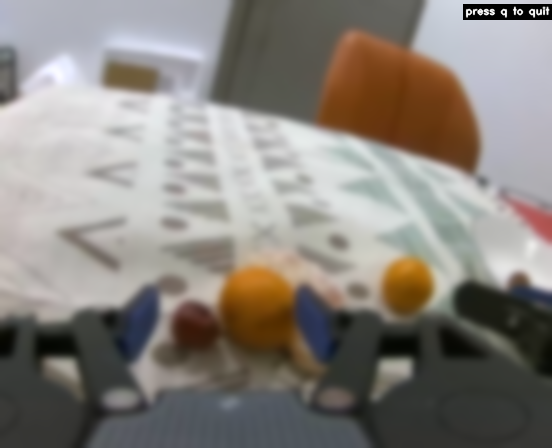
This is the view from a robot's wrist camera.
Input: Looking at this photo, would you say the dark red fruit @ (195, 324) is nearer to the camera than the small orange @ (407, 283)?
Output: yes
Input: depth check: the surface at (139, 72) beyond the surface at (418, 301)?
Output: yes
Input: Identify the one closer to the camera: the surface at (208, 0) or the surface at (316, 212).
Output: surface at (316, 212)
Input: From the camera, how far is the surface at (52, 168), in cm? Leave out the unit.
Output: 24.9
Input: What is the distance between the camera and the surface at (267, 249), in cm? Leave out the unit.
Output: 25.0
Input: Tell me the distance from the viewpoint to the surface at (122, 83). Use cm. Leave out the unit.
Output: 143.8
